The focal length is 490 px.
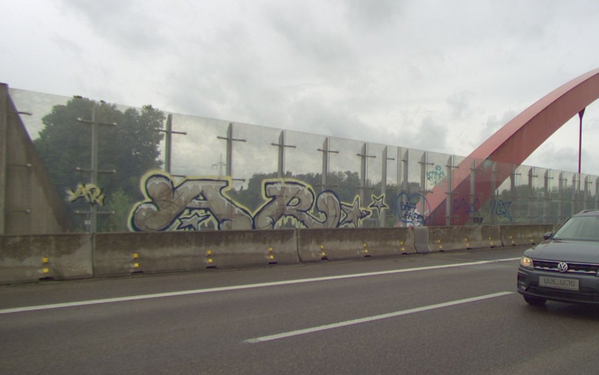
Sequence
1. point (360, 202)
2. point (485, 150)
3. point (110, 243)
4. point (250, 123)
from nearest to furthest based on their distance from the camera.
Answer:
point (110, 243), point (250, 123), point (360, 202), point (485, 150)

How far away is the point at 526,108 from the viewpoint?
3029 cm

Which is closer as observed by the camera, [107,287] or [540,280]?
[540,280]

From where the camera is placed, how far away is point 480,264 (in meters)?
14.6

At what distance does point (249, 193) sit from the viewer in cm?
1583

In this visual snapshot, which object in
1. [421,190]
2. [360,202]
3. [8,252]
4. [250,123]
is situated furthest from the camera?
[421,190]

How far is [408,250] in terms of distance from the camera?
1842 centimetres

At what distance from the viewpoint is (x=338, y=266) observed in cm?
1416

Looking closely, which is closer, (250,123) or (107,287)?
(107,287)

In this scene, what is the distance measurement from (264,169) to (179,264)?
4.34 meters

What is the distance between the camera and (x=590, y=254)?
7.16 meters

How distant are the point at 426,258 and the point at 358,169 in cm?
429

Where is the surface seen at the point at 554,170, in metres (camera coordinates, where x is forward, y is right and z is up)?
(28.60, 15.13, 0.95)

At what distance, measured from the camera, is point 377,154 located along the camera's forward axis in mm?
19345

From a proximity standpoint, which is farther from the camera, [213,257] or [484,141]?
[484,141]

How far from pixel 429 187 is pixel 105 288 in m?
15.1

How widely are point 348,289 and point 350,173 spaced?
9080mm

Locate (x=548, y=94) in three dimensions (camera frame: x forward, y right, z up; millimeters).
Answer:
(31808, 16364, 5829)

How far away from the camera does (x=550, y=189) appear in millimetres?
28585

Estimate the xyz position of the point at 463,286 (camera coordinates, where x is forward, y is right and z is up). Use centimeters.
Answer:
(985, 338, -196)

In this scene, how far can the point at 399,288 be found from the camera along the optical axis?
9602 mm

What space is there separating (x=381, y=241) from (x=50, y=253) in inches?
421

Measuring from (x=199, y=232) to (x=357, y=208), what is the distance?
7.17 meters
